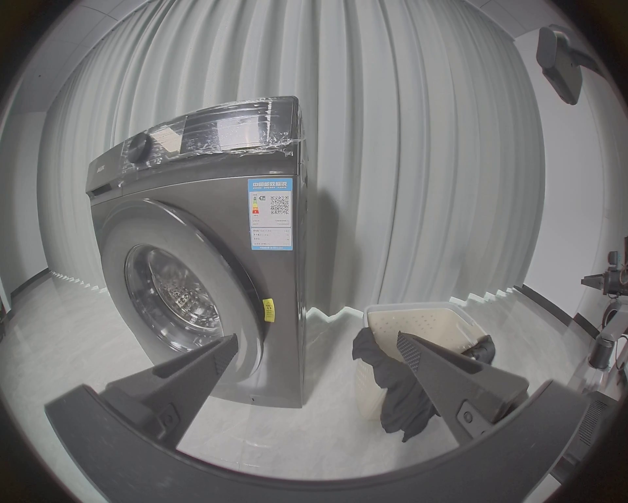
The camera depth at the yellow sticker is 30.7 centimetres.
The camera depth at the label is 24.9 centimetres.
The round door is at a depth of 40.7 centimetres.
